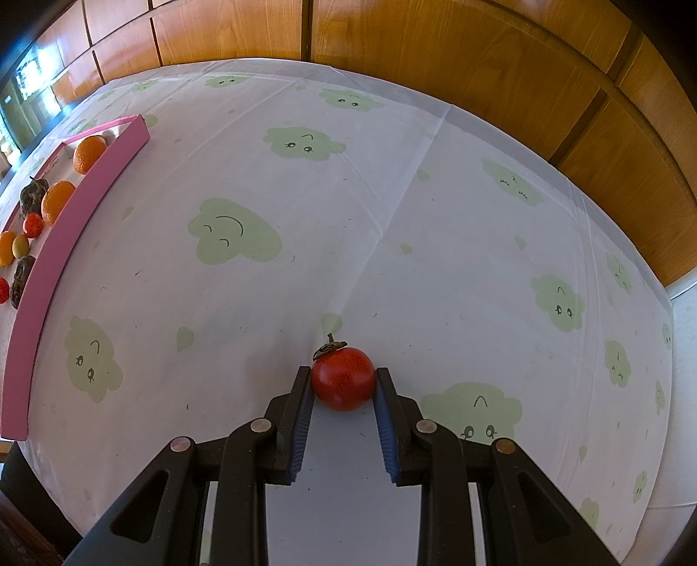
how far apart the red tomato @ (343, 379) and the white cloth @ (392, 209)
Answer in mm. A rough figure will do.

around 112 millimeters

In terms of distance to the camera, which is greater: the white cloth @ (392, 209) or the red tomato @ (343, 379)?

the white cloth

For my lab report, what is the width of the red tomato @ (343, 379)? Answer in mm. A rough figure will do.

around 30 millimeters

